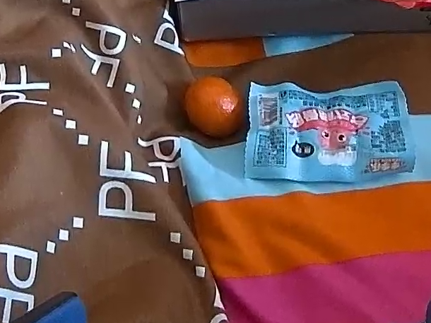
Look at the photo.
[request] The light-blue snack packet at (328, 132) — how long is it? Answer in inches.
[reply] 3.4
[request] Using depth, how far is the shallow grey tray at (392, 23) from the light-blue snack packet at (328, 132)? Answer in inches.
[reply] 4.4
